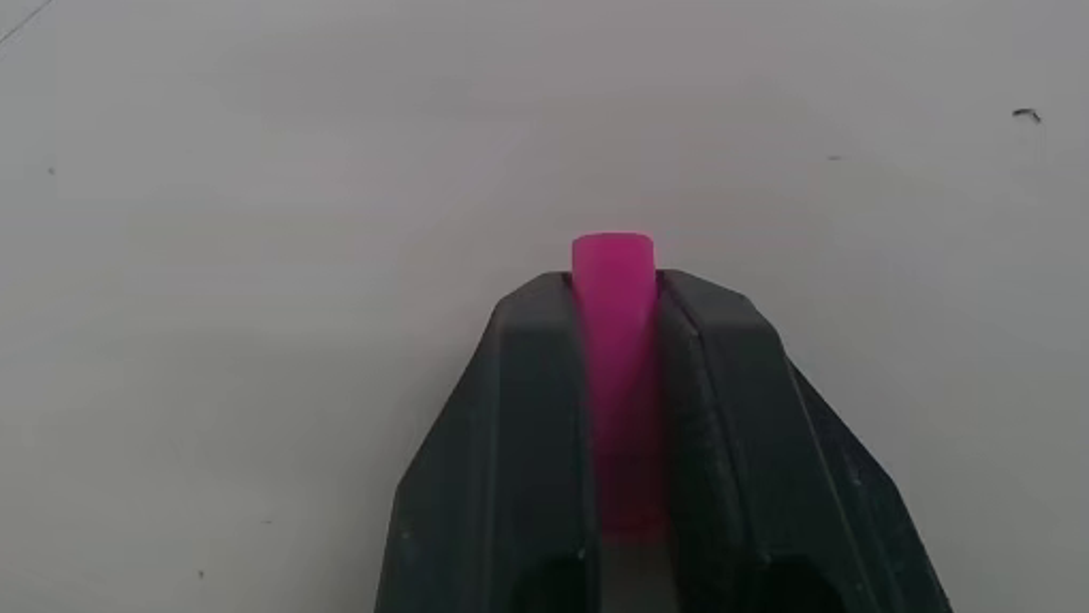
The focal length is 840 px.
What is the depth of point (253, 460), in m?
0.094
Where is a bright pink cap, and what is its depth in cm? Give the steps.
Pixel: (611, 263)
Edges: (613, 233), (624, 536)
Size in the image = √((624 - 613)² + (536 - 233)²) = 303 px
Physical size ≈ 3.2 cm
Depth = focal length × physical size / size in the image = 840 × 3.2 / 303 = 8.9 cm
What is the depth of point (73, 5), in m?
0.155
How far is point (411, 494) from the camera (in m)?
0.066
